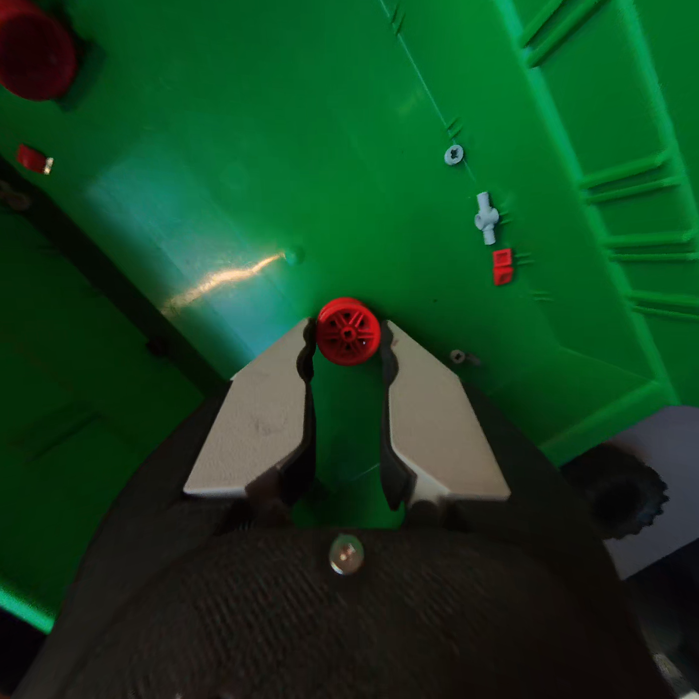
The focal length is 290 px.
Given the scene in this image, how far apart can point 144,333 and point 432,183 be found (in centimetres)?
16.8

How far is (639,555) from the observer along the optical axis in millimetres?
227

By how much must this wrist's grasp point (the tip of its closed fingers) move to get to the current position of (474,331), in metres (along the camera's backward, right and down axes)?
(-0.014, 0.071, 0.005)

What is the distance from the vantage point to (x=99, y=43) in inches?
4.80

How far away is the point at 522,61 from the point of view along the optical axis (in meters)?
0.091

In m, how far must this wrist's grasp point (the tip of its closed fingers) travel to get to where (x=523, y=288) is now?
0.097

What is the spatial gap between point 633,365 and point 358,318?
12.5 cm

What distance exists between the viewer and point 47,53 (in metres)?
0.113

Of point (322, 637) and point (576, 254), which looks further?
point (576, 254)

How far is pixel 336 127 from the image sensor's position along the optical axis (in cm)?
13.5

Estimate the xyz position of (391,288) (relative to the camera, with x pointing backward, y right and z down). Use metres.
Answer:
(-0.157, 0.023, -0.033)

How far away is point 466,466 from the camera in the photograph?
6.8 cm

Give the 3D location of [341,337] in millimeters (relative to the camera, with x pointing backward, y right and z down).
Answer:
(-141, -4, -6)

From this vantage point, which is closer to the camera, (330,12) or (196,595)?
(196,595)

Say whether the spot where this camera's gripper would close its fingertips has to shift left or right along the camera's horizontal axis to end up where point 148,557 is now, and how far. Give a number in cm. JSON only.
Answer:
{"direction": "left", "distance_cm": 3.6}

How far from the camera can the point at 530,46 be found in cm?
8.7

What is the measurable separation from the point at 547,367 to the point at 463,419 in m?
0.121

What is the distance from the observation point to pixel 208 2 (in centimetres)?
11.9

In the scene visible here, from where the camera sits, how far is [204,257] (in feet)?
0.488

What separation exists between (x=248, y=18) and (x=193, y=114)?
0.142 ft

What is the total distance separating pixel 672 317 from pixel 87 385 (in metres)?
0.223

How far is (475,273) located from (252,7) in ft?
0.497

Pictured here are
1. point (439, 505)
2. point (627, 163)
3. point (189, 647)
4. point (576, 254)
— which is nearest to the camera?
point (189, 647)

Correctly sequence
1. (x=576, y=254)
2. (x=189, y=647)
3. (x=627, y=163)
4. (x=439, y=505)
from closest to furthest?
(x=189, y=647) < (x=439, y=505) < (x=627, y=163) < (x=576, y=254)

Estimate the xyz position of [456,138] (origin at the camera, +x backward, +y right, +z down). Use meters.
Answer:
(-0.137, 0.050, -0.098)

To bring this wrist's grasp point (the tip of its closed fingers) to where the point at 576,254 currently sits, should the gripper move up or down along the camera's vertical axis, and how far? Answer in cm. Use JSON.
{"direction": "up", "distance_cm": 2.4}

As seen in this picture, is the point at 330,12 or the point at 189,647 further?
the point at 330,12
